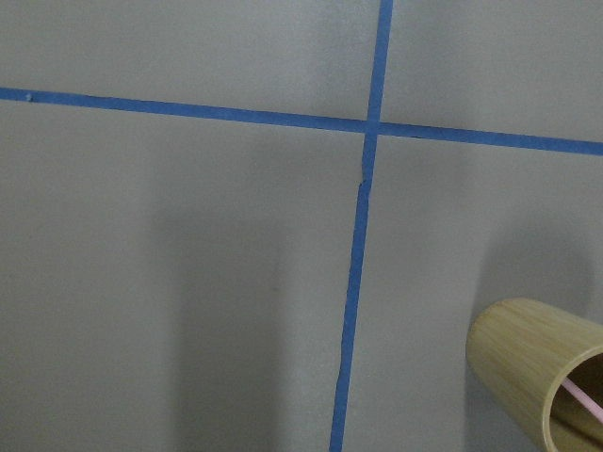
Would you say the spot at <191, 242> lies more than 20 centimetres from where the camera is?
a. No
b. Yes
b
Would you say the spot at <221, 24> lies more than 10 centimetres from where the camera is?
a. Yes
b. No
a
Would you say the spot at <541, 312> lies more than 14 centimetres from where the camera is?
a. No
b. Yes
b
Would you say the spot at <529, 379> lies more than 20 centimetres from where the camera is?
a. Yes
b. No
a
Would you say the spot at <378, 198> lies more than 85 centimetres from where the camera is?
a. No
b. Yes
a
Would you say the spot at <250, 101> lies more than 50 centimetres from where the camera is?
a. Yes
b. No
b
